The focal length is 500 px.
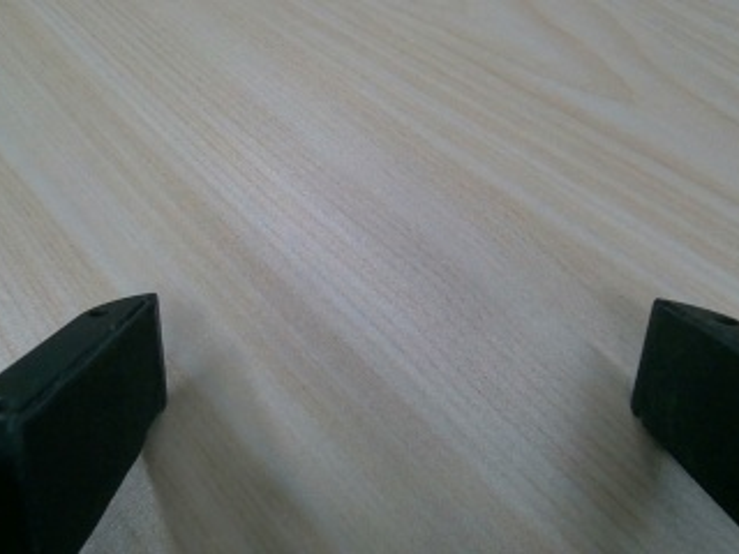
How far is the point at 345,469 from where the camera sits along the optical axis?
92 mm

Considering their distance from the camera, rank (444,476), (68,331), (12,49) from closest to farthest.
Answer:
(68,331) → (444,476) → (12,49)

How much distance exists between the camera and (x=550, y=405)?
0.099m

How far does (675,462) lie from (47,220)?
0.469ft

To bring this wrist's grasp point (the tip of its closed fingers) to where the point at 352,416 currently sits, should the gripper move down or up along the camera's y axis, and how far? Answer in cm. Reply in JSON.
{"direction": "down", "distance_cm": 2.0}

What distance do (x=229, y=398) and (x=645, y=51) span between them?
0.486ft

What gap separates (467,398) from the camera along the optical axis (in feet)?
0.326

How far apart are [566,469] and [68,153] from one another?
135 mm

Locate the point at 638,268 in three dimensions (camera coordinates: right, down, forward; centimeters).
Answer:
(6.0, -0.2, 11.4)

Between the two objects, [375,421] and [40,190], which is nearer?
[375,421]

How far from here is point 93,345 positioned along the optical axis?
2.45 inches

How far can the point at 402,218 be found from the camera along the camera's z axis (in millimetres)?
118

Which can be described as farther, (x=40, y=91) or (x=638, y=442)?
(x=40, y=91)

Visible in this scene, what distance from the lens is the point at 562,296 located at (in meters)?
0.110

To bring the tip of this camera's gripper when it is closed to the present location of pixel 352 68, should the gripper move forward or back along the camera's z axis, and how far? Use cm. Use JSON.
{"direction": "forward", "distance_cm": 2.8}

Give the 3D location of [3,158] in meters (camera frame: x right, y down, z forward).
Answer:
(-0.093, -0.030, 0.123)

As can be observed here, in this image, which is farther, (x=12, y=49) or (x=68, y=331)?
(x=12, y=49)

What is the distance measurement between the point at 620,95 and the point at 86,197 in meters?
0.141

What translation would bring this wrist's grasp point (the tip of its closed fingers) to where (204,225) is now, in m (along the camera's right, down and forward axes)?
(-0.042, -0.019, 0.003)

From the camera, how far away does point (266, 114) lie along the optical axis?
0.132 metres

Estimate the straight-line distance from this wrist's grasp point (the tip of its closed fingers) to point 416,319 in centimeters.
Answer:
0.9

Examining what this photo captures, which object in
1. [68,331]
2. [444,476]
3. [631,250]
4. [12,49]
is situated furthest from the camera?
[12,49]

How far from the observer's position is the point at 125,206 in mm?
117

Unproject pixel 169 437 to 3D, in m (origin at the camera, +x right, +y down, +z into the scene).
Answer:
(-0.038, 0.031, 0.094)

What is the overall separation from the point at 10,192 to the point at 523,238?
4.86 inches

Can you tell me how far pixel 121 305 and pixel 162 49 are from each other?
100 millimetres

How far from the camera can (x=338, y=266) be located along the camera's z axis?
11.2cm
